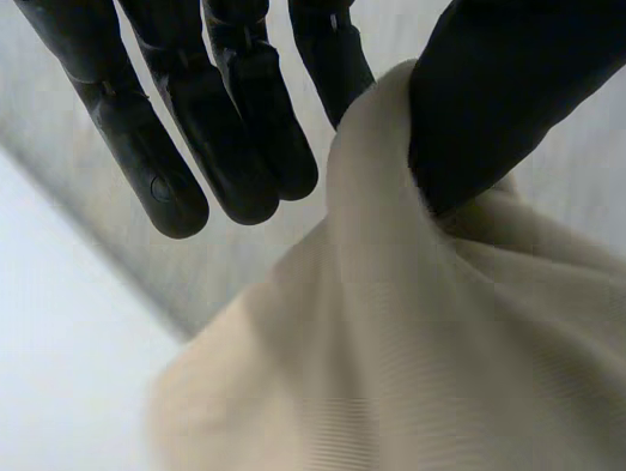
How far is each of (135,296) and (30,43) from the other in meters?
0.381

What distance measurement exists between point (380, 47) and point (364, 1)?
0.193 ft

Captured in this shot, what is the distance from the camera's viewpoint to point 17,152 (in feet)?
2.028

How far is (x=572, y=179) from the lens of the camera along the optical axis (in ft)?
1.581

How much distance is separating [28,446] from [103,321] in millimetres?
143

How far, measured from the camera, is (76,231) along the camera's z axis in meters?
0.588

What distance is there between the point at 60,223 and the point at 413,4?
502 mm

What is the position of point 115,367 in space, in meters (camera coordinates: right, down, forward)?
(-0.210, 0.140, 0.494)

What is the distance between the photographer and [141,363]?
0.504m

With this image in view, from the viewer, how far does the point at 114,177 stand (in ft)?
1.913

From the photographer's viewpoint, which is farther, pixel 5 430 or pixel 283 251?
pixel 283 251

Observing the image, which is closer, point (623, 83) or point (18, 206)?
point (623, 83)

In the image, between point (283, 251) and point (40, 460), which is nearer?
point (40, 460)

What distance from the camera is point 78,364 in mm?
483

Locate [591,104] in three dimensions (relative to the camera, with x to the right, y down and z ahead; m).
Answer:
(0.287, -0.134, 0.483)

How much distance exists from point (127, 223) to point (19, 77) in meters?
0.266

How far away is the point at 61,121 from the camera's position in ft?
1.982

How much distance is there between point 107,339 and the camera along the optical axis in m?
0.513

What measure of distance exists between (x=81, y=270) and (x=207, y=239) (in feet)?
0.517

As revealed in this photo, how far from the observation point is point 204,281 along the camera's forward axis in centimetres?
55.1

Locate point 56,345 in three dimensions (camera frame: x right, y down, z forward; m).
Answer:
(-0.270, 0.116, 0.488)
